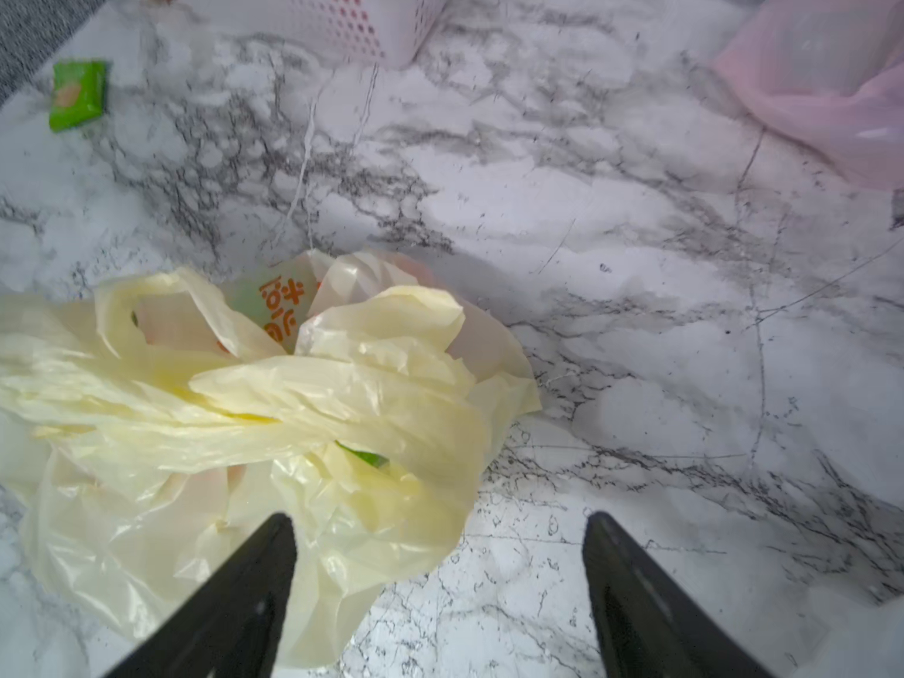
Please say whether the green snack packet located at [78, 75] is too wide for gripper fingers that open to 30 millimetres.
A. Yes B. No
A
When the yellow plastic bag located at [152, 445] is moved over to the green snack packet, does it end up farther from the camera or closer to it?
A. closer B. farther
B
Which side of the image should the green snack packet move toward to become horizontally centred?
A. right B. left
A
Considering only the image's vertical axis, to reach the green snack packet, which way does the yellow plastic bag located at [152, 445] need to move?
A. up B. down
A
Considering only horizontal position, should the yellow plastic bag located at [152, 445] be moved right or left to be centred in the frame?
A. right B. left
A
